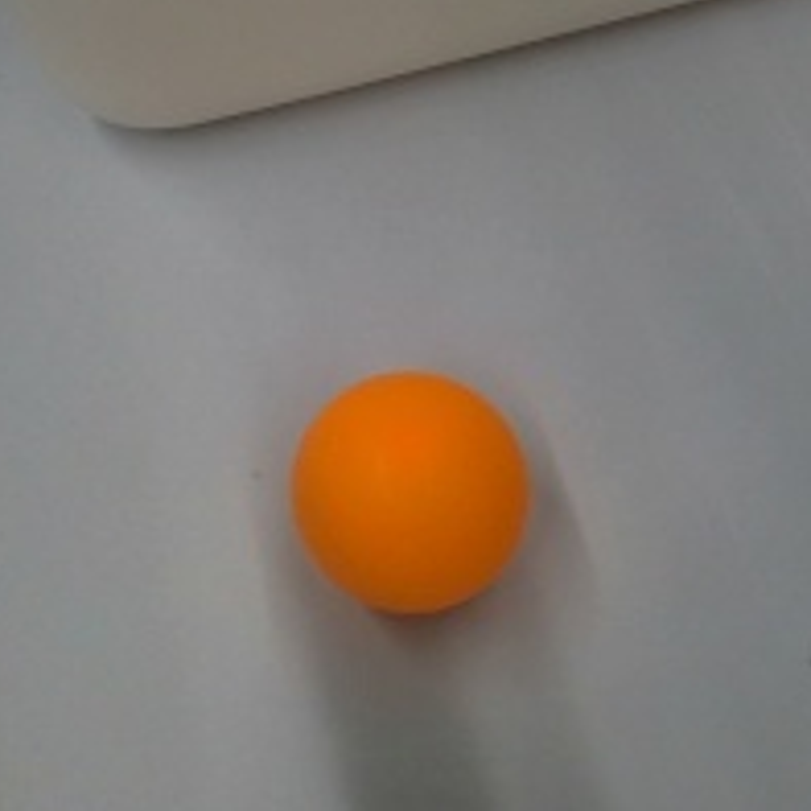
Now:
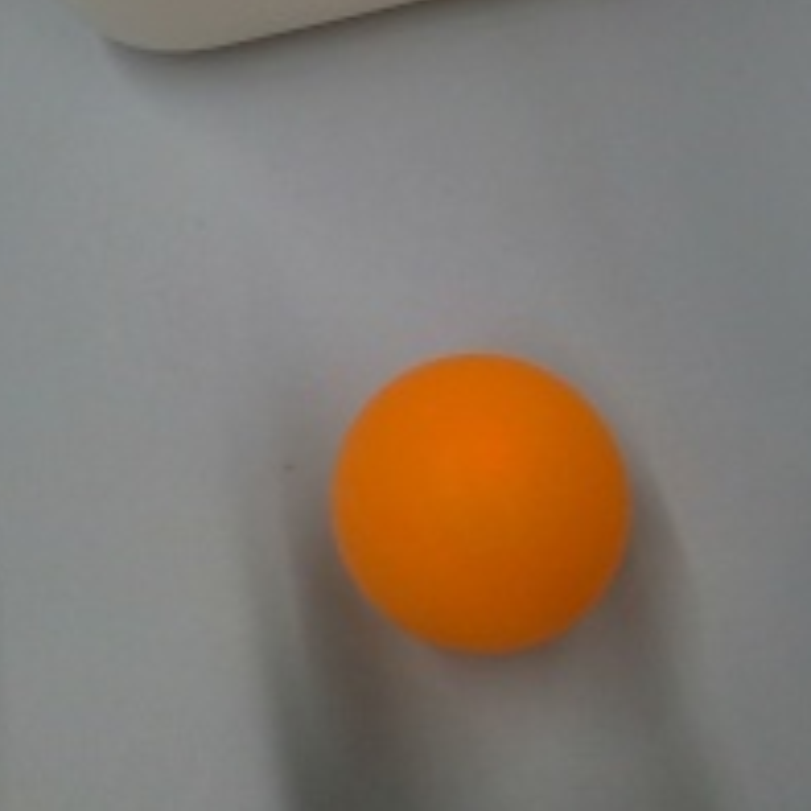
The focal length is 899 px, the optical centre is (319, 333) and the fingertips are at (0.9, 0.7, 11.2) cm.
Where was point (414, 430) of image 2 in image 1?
[356, 432]
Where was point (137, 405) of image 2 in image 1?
[126, 425]
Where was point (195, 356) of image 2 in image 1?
[175, 382]
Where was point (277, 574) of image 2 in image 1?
[248, 568]
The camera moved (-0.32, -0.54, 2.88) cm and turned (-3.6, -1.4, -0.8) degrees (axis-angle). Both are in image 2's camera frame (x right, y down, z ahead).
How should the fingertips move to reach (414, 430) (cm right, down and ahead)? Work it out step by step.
In image 1: (356, 432)
Lens distortion: small
Without the rotation = (356, 432) rotated by (3.6, 1.4, 0.8) degrees = (377, 376)
Shift in y = 376 − 430 = -54 px
Pixels from centre = 376 − 333 = 43 px
Depth = (focal length × move down − pixels from centre × move ahead) ÷ shift = (899 × (-0.54) − 43 × 2.88) ÷ (-54) = (-485.46 − 123.84) ÷ (-54) = -609.3 ÷ (-54) = 11.3 cm
Right of the camera = (x − centre x) × depth ÷ focal length = (414 − 319) × 11.3 ÷ 899 = 1.2 cm
Down from the camera = (y − centre y) × depth ÷ focal length = (430 − 333) × 11.3 ÷ 899 = 1.2 cm
Offset = (right, down, depth) − fingertips = (1.2, 1.2, 11.3) − (0.9, 0.7, 11.2) = (0.3, 0.5, 0.1) cm
Between the fingers? yes
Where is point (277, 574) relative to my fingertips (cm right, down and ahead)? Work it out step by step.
In image 1: (248, 568)
Lens distortion: small
Without the rotation = (248, 568) rotated by (3.6, 1.4, 0.8) degrees = (268, 507)
Shift in y = 507 − 574 = -67 px
Pixels from centre = 507 − 333 = 174 px
Depth = (focal length × move down − pixels from centre × move ahead) ÷ shift = (899 × (-0.54) − 174 × 2.88) ÷ (-67) = (-485.46 − 501.12) ÷ (-67) = -986.58 ÷ (-67) = 14.7 cm
Right of the camera = (x − centre x) × depth ÷ focal length = (277 − 319) × 14.7 ÷ 899 = -0.7 cm
Down from the camera = (y − centre y) × depth ÷ focal length = (574 − 333) × 14.7 ÷ 899 = 3.9 cm
Offset = (right, down, depth) − fingertips = (-0.7, 3.9, 14.7) − (0.9, 0.7, 11.2) = (-1.6, 3.2, 3.5) cm
Between the fingers? no
